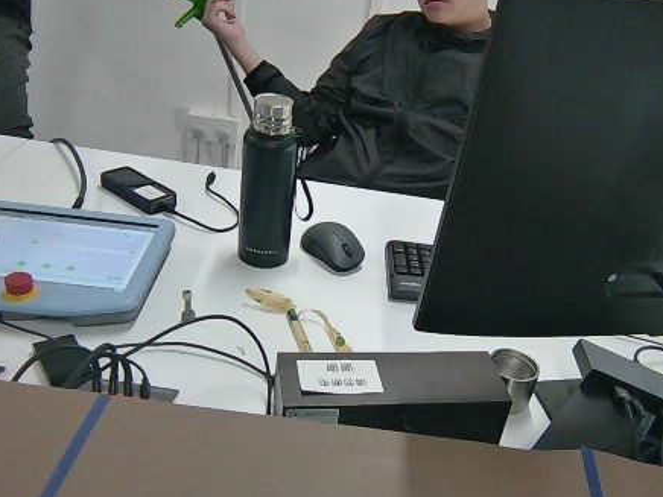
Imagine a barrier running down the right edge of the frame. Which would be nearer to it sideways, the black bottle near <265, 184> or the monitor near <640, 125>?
the monitor

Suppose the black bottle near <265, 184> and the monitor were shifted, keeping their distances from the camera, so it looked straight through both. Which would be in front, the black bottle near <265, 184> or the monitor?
the monitor

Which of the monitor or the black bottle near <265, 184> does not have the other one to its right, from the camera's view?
the monitor

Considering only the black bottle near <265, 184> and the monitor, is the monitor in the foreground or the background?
the foreground

